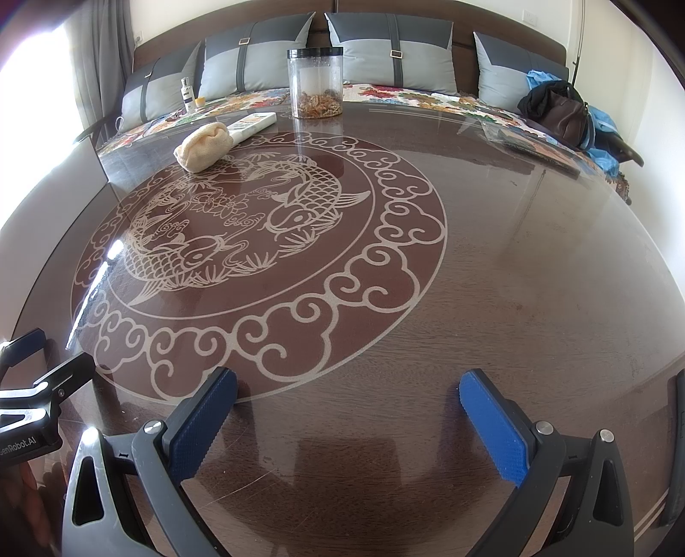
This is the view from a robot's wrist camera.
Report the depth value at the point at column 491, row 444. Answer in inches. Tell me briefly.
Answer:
Close to 2.9 inches.
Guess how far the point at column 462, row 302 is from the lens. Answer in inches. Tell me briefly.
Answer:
Somewhere near 5.5 inches.
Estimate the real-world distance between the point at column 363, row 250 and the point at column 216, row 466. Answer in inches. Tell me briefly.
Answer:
Roughly 5.7 inches in a straight line.
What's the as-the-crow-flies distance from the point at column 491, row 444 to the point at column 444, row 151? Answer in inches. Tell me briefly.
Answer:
Close to 11.8 inches.
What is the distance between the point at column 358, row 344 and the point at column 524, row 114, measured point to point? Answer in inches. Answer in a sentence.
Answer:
My estimate is 49.3 inches.
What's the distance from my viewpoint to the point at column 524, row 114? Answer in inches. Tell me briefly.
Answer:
Maybe 28.9 inches.
